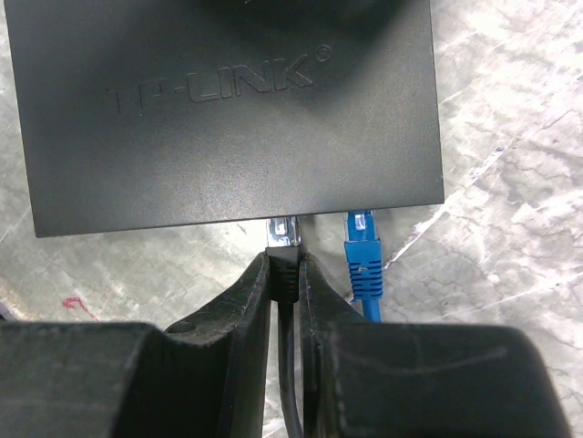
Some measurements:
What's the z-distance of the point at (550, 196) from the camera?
5.3 inches.
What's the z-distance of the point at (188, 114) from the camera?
4.9 inches.
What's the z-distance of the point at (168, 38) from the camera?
4.8 inches.
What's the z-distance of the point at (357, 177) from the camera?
4.7 inches.
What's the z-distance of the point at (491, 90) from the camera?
5.3 inches.
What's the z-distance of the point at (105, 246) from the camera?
6.6 inches.
